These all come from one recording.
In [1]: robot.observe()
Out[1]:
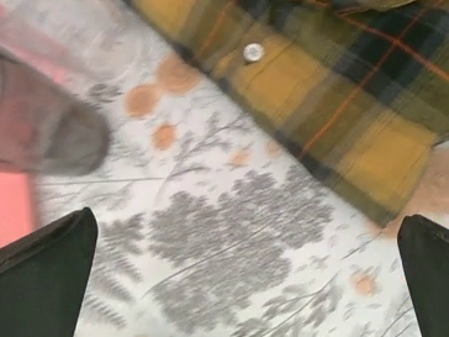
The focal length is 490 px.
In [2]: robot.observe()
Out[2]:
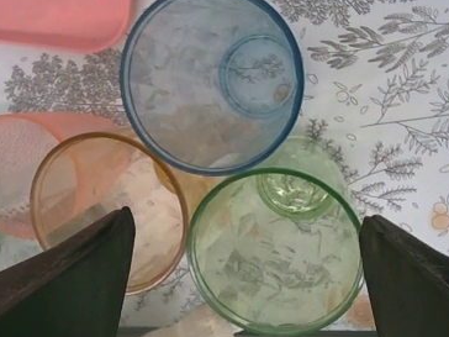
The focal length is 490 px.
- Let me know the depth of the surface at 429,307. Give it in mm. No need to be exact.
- Around 90 mm.
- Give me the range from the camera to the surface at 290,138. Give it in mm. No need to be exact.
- Around 330 mm.
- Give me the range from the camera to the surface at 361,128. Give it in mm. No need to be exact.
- Around 334 mm.
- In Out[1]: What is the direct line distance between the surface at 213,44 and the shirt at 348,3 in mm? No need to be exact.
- Around 102 mm.
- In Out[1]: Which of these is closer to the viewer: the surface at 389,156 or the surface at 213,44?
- The surface at 389,156.
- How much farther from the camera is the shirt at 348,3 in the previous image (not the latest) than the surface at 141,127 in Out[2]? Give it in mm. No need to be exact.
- 102 mm.
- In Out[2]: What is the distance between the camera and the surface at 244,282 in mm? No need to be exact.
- Around 240 mm.
